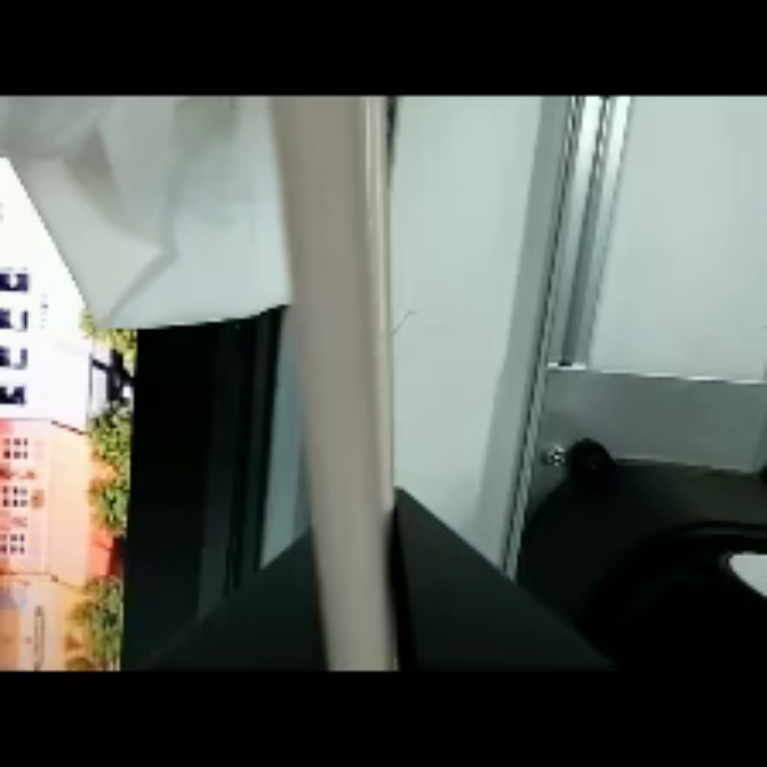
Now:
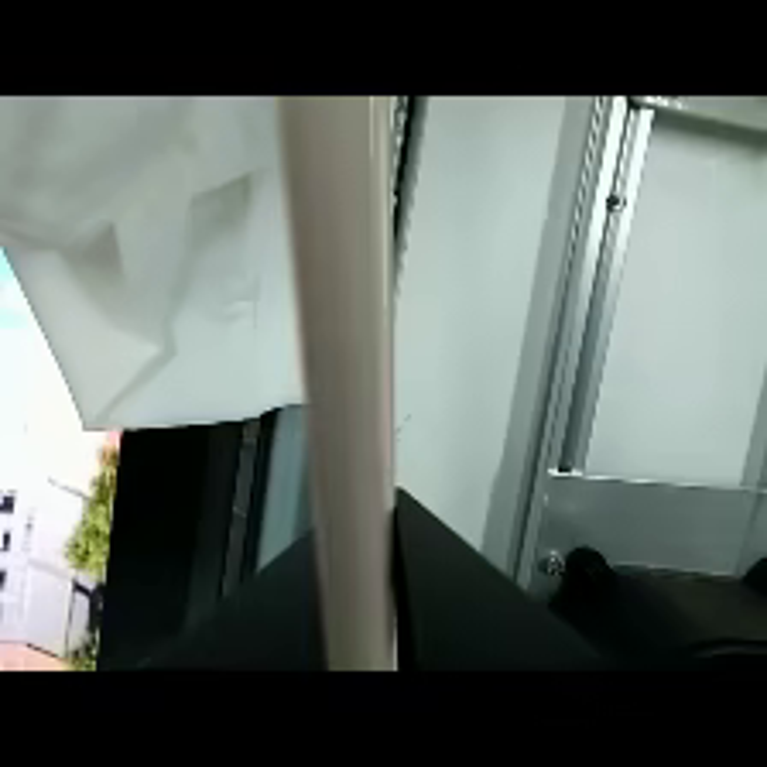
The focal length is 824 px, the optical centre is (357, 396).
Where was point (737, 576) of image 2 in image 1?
[752, 470]
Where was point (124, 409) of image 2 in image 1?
[130, 308]
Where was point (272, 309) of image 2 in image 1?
[266, 210]
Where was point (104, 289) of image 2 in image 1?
[104, 194]
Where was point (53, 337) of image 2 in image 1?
[60, 242]
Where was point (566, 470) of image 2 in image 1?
[567, 364]
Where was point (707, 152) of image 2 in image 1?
out of view
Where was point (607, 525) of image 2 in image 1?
[612, 418]
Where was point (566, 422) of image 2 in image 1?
[568, 315]
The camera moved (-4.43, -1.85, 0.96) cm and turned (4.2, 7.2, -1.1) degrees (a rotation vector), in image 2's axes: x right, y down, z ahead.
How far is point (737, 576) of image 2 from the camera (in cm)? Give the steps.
In image 1: (752, 470)
Lens distortion: small
Without the rotation = (752, 470) rotated by (-4.2, -7.2, 1.1) degrees = (632, 533)
Disparity in x = 632 − 737 = -105 px
Pixels from centre = 632 − 357 = 275 px
Depth = (focal length × move right − pixels from centre × move ahead) ÷ disparity = (824 × (-4.43) − 275 × 0.96) ÷ (-105) = (-3650.32 − 264) ÷ (-105) = -3914.32 ÷ (-105) = 37.3 cm
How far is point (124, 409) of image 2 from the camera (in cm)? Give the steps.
In image 1: (130, 308)
Lens distortion: small
Without the rotation = (130, 308) rotated by (-4.2, -7.2, 1.1) degrees = (17, 361)
Disparity in x = 17 − 124 = -107 px
Pixels from centre = 17 − 357 = -340 px
Depth = (focal length × move right − pixels from centre × move ahead) ÷ disparity = (824 × (-4.43) − (-340) × 0.96) ÷ (-107) = (-3650.32 − (-326.4)) ÷ (-107) = -3323.92 ÷ (-107) = 31.1 cm
